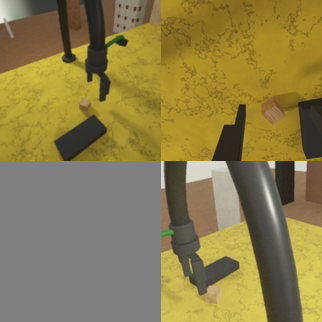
Prompt: Estimate the real-world distance between the point at (229, 104) and the box at (310, 131). Use a full sentence.
Response: Measured in 3D, the distance from the point at (229, 104) to the box at (310, 131) is 198 mm.

Prompt: Estimate the real-world distance between the cube at (272, 110) and the point at (303, 108). Use a full sentence.
Response: Measured in 3D, the distance from the cube at (272, 110) to the point at (303, 108) is 67 mm.

Prompt: Estimate the real-world distance between the point at (196, 0) and the point at (213, 60). Use a full sentence.
Response: Measured in 3D, the distance from the point at (196, 0) to the point at (213, 60) is 103 mm.

Prompt: Estimate the real-world distance between the point at (293, 94) and the point at (295, 8). Use a full sentence.
Response: Measured in 3D, the distance from the point at (293, 94) to the point at (295, 8) is 168 mm.

Prompt: Depth estimate for the point at (229, 104), please. Use a full sentence.
Response: The distance from the camera to the point at (229, 104) is 272 mm.

Prompt: is the camera less than 500 mm away from the cube at (272, 110)
(yes/no)
Response: yes

Prompt: hey which is further back, the point at (293, 94) or the point at (295, 8)
Use a full sentence.
Response: Checking the point at (293, 94) against the point at (295, 8), the farther from the camera turns out to be the point at (293, 94).

Prompt: Which is farther out, the box at (310, 131) or the point at (196, 0)? Use a full sentence.
Response: Of the box at (310, 131) and the point at (196, 0), the more distant from the viewpoint is the box at (310, 131).

